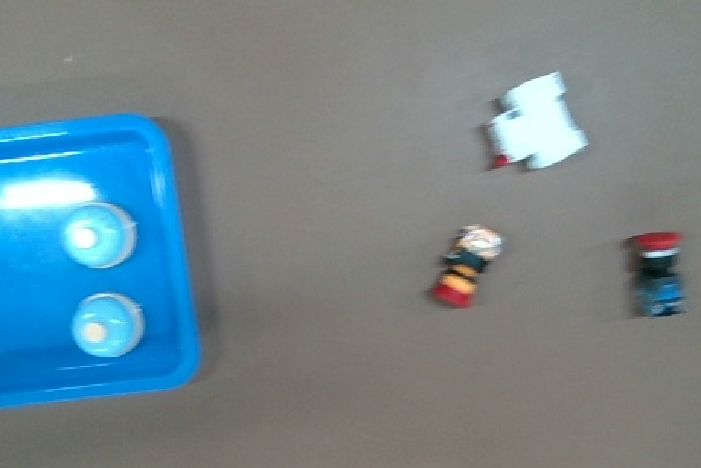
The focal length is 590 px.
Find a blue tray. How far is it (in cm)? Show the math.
Pixel: (2, 276)
Opposite edges: (4, 128), (36, 403)
Apparent size = sqrt((36 - 4)^2 + (403 - 128)^2) = 277 px
True size: about 26.5 cm
Distance = focal length * true size / apparent size = 590 * 26.5 / 277 = 56.4 cm
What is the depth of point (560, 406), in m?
0.613
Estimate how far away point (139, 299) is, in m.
0.593
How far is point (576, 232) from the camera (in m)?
0.585
